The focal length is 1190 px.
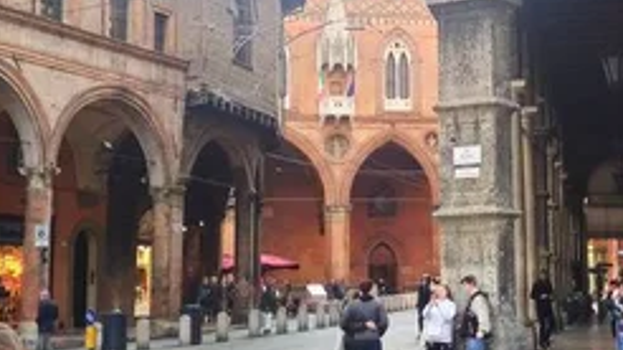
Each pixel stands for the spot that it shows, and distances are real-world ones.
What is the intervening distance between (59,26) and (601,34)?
12710 millimetres

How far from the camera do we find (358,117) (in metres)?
56.7

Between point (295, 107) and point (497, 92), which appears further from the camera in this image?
point (295, 107)

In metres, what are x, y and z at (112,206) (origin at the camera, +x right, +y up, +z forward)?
(-6.01, -0.95, 36.06)

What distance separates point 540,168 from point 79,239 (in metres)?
15.0

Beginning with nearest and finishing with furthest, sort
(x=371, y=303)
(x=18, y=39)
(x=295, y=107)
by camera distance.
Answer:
1. (x=371, y=303)
2. (x=18, y=39)
3. (x=295, y=107)

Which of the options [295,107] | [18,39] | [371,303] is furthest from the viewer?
[295,107]

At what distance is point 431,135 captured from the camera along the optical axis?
5627 centimetres

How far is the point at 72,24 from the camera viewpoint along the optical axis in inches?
1142

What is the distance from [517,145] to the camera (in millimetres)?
18380

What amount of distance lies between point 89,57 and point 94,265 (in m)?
7.98

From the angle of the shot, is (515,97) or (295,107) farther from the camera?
(295,107)

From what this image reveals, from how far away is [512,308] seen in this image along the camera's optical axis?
51.4 feet

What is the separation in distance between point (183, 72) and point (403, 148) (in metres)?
25.3

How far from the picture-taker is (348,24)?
55.9 meters

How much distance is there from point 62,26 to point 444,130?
14.9 meters

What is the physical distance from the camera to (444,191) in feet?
52.3

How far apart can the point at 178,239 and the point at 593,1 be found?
50.2 feet

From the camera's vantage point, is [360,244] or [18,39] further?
[360,244]

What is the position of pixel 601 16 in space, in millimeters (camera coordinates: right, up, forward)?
(5480, 2993, 22406)

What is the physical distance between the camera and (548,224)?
88.7 feet

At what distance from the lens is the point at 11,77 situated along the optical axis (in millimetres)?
26703

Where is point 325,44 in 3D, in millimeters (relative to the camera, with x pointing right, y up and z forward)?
(664, 6194, 56209)
